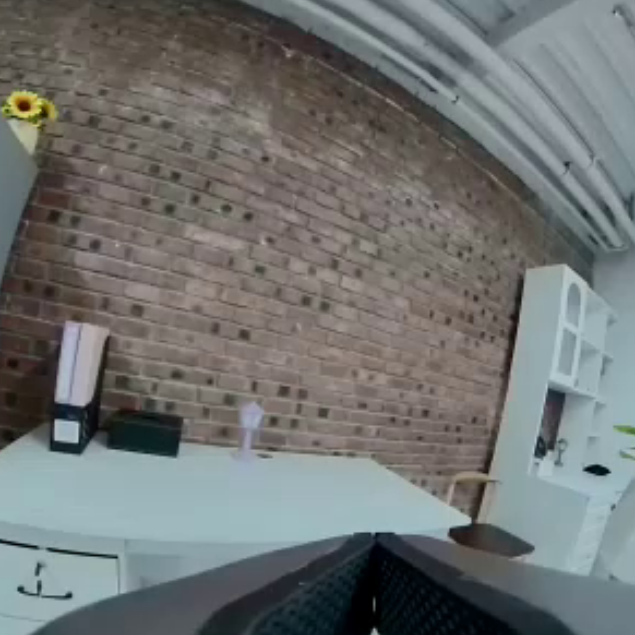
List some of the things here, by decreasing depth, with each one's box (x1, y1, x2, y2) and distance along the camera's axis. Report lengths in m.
white cabinet: [487, 266, 620, 574]; 2.133 m
wooden chair: [445, 471, 535, 559]; 1.493 m
black box: [107, 410, 183, 456]; 0.794 m
black file holder: [50, 345, 107, 454]; 0.718 m

